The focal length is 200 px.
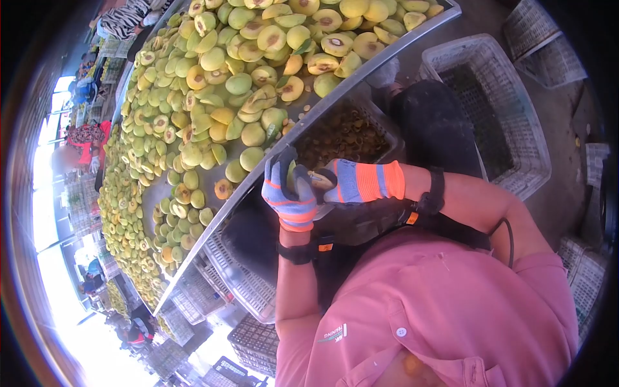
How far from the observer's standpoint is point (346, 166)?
290 mm

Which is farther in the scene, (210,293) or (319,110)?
(210,293)

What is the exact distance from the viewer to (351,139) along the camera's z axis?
685 mm

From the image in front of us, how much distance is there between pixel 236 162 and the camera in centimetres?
43.6

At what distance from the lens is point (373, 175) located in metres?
0.271

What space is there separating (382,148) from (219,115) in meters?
0.573

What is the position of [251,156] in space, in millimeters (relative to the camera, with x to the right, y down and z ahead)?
(-138, -106, 414)

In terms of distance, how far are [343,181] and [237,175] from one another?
277 mm

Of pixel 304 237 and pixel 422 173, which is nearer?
pixel 422 173

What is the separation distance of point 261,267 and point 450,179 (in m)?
0.386

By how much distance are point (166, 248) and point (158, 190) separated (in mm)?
241

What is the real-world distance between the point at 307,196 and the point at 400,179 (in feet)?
0.443

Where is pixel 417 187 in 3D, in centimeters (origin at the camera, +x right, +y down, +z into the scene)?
(14.2, -2.4, 24.8)

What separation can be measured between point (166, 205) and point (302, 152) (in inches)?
22.76

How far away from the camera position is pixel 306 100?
39.6 cm

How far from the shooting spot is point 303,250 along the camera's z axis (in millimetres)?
341

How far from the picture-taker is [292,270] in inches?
13.60

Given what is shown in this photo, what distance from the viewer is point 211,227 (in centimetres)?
48.1

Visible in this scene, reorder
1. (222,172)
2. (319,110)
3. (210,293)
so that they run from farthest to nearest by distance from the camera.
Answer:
(210,293), (222,172), (319,110)

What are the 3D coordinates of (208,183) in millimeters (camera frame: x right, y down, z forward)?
(-310, -64, 522)

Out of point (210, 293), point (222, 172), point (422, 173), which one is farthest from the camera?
point (210, 293)

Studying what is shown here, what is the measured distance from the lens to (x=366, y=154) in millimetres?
708
